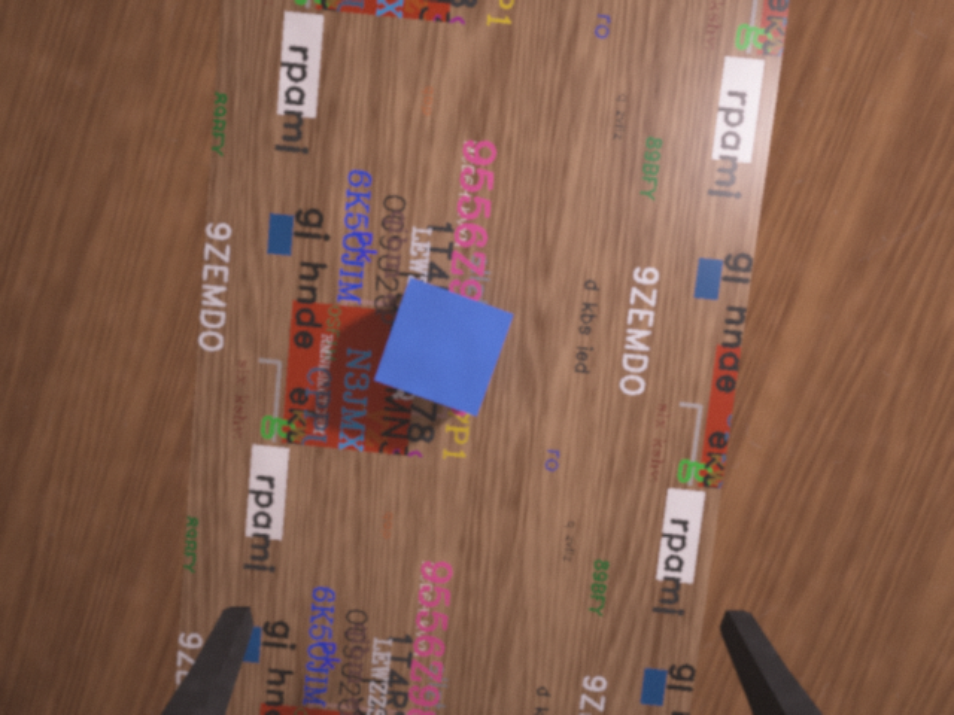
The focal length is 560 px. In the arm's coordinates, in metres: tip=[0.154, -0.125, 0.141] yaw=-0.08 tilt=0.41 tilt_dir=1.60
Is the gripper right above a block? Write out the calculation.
Block: at (443, 346)
Where the gripper would land: (487, 454)
Offset right in the image ≈ -0.018 m
Offset up in the image ≈ 0.054 m
Image right, in the arm's axes = (cos(yaw), sin(yaw)) = (cos(-0.08), sin(-0.08)) = (0.997, -0.080)
Image up, in the arm's axes = (-sin(yaw), cos(yaw)) = (0.080, 0.997)
Move = offset right × image right + offset up × image up = -0.018 × (0.997, -0.080) + 0.054 × (0.080, 0.997) = (-0.014, 0.055) m
New position = tip + move = (0.154, -0.125) + (-0.014, 0.055) = (0.140, -0.070) m
Distance to move = √((-0.014)² + 0.055²) = 0.057 m
Lined up (within 0.02 m)? 0.057 ≥ 0.02, so no
